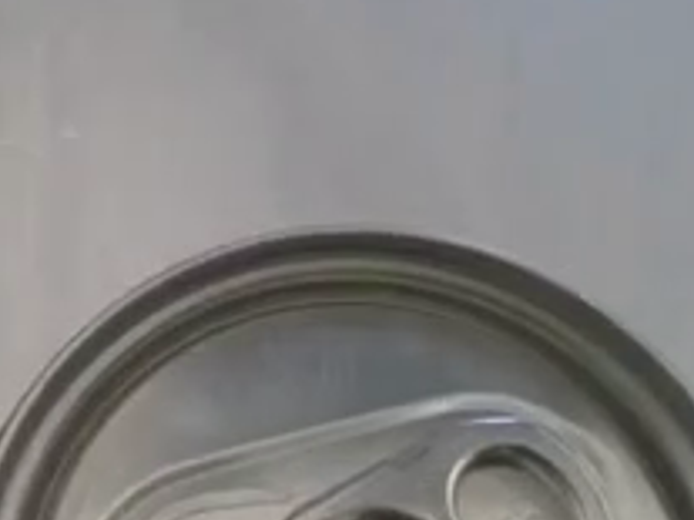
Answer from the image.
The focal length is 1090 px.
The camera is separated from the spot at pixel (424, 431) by 7.7 centimetres.
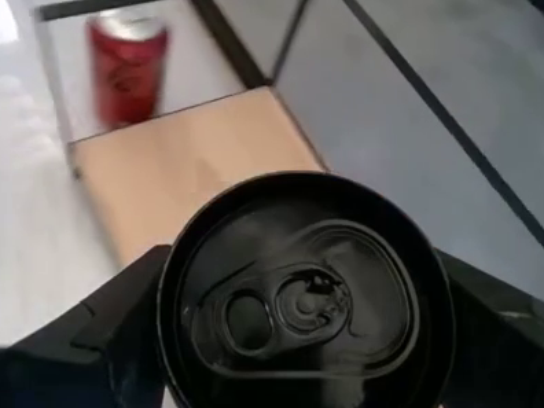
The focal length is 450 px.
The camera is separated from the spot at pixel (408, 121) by 170.8 centimetres.
